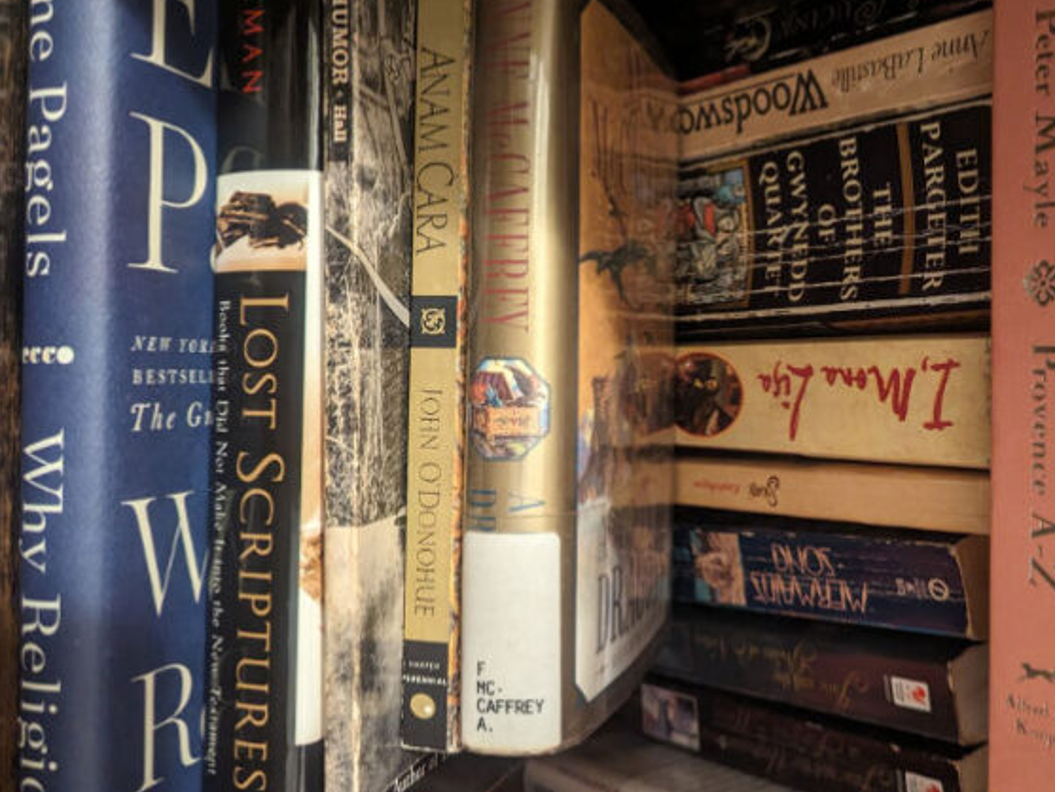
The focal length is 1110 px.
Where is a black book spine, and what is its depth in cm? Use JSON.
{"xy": [815, 755], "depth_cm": 30.6}
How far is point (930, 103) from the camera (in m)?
0.282
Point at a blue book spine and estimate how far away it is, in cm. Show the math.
Position in the image: (832, 575)
Edges: (673, 559), (983, 590)
Apparent span = sqrt((983 - 673)^2 + (590 - 559)^2) = 312 px
Actual span: about 8.3 cm
Distance = focal length * actual span / apparent span = 1110 * 8.3 / 312 = 29.5 cm
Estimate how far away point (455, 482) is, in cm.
26.1
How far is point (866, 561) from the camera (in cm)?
29.0
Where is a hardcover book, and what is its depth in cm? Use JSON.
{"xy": [1050, 366], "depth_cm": 25.0}
